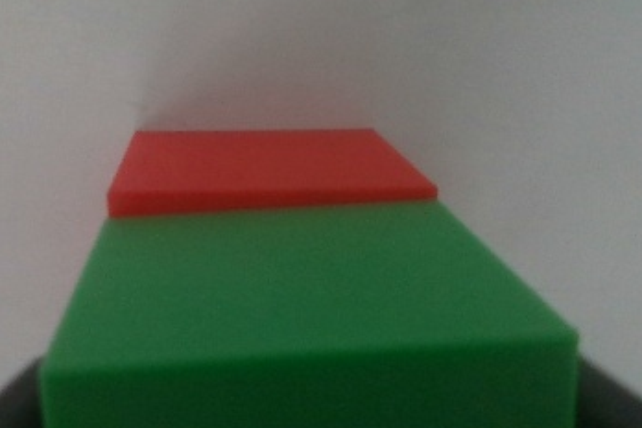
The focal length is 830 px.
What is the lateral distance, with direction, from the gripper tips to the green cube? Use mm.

Around 2 mm to the left.

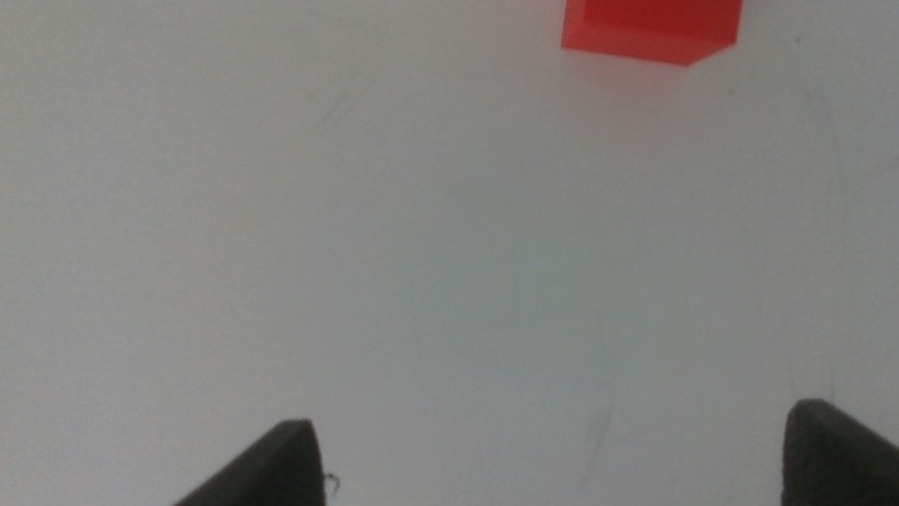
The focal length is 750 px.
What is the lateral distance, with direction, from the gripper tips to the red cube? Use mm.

Around 32 mm to the right.

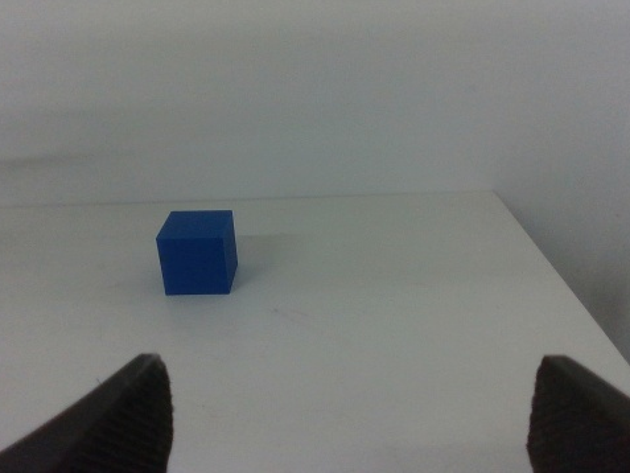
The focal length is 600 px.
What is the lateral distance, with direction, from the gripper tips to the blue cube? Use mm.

Around 101 mm to the left.

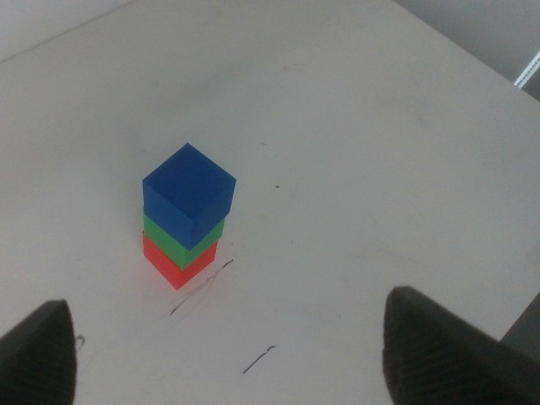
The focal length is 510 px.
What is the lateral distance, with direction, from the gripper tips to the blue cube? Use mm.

Around 24 mm to the left.

